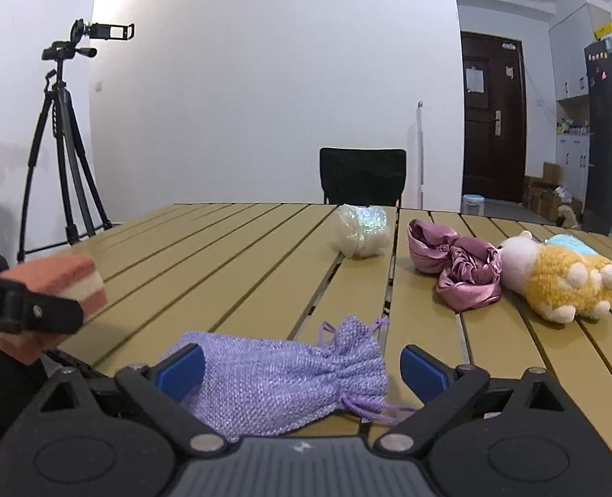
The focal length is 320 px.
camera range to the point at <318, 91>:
1646 mm
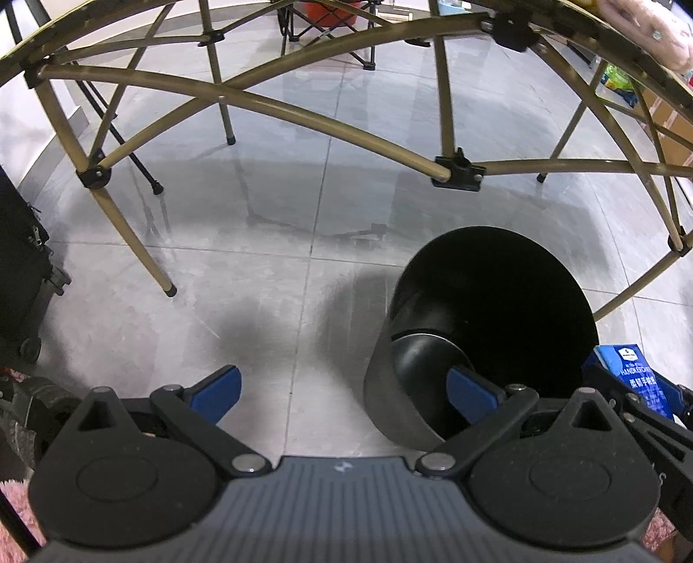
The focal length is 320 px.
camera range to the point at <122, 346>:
477 mm
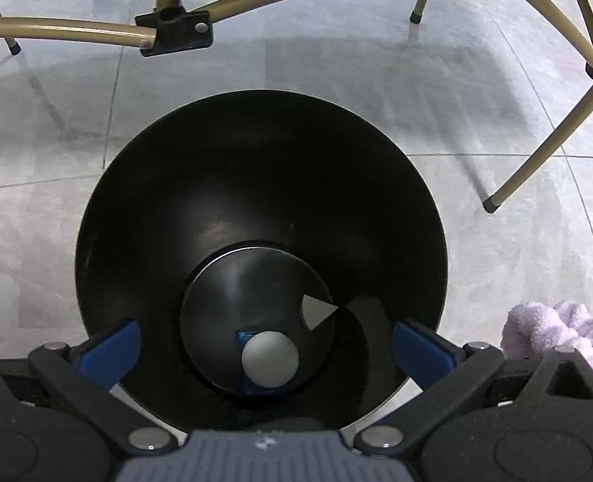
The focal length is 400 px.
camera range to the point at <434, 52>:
657 mm
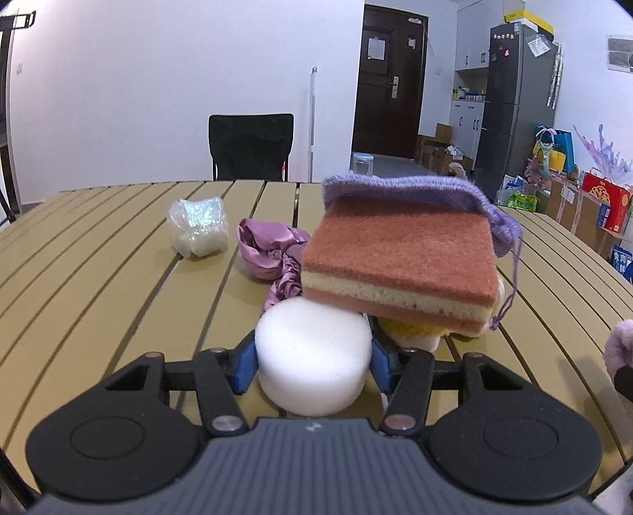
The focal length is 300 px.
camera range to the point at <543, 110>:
1758 mm
